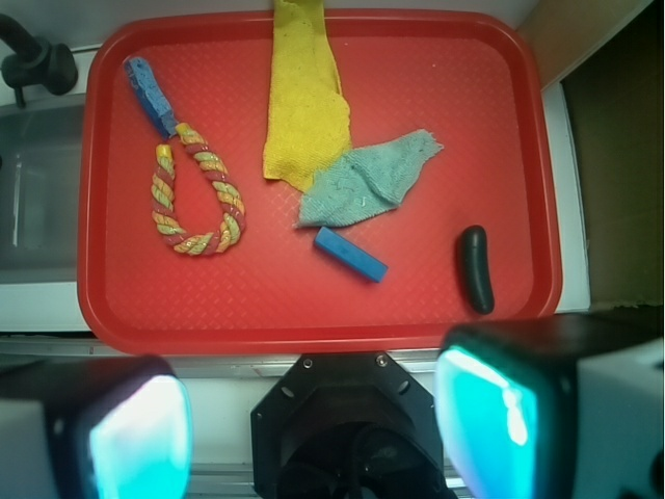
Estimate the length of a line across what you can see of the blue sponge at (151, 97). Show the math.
Actual size ~ 7.6 cm
Endpoints: (131, 58), (171, 135)
Size in pixels = sqrt((171 - 131)**2 + (135 - 58)**2) = 87 px
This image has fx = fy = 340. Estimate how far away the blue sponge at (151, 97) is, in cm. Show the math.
Depth = focal length * actual size / size in pixels = 340 * 7.6 / 87 = 29.7 cm
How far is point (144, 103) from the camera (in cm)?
28.0
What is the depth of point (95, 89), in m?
0.29
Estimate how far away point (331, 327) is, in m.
0.29
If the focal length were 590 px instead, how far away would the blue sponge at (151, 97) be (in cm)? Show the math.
Depth = focal length * actual size / size in pixels = 590 * 7.6 / 87 = 51.5 cm
